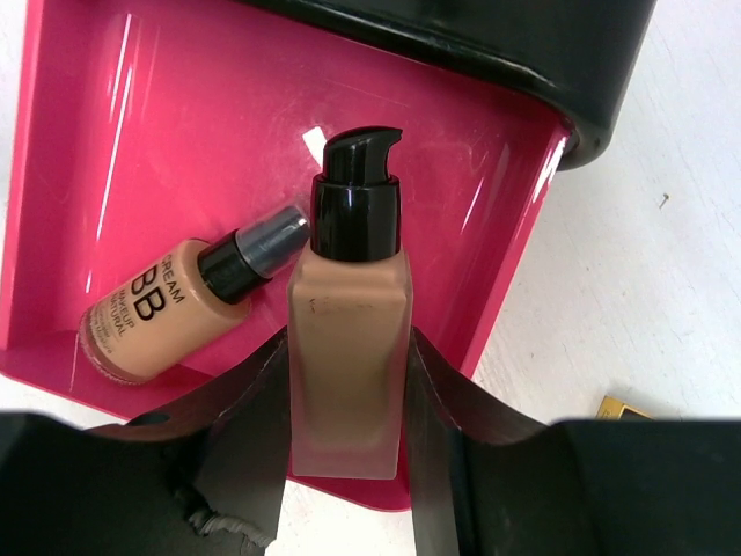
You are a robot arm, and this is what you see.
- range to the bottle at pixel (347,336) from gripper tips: 3.4 centimeters
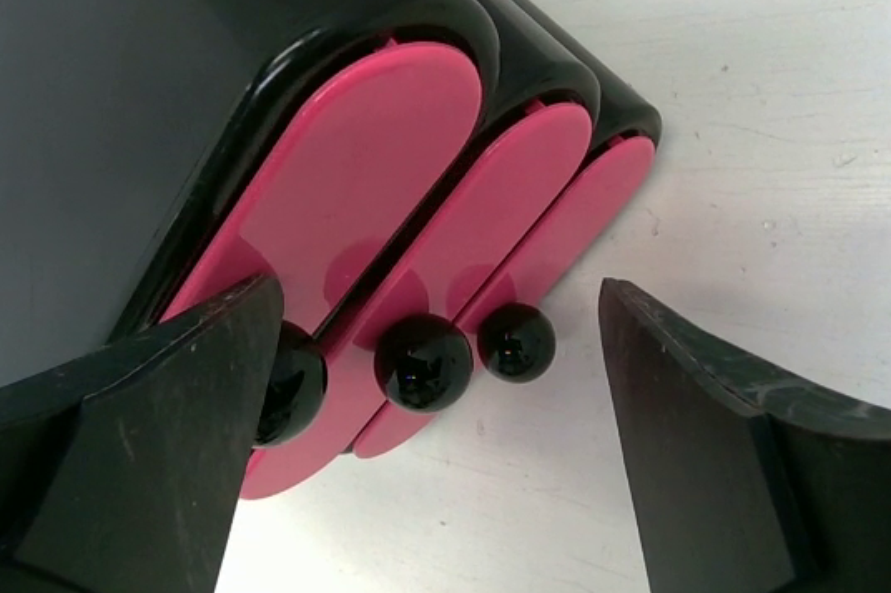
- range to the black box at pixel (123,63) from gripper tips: 8.6 centimeters
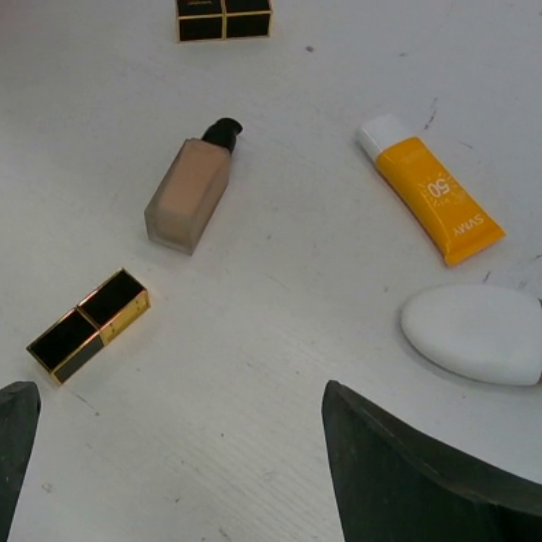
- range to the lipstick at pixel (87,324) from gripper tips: 17.2 centimeters
